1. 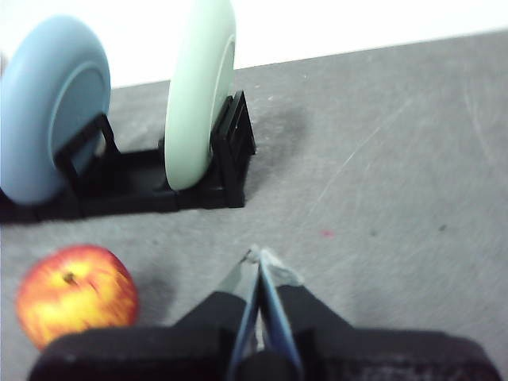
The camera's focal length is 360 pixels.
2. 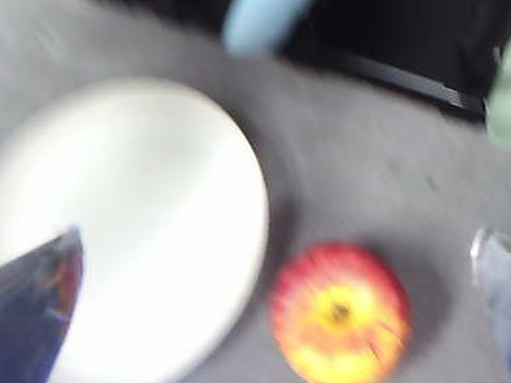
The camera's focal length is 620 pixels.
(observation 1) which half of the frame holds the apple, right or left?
left
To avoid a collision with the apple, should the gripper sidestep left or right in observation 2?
left
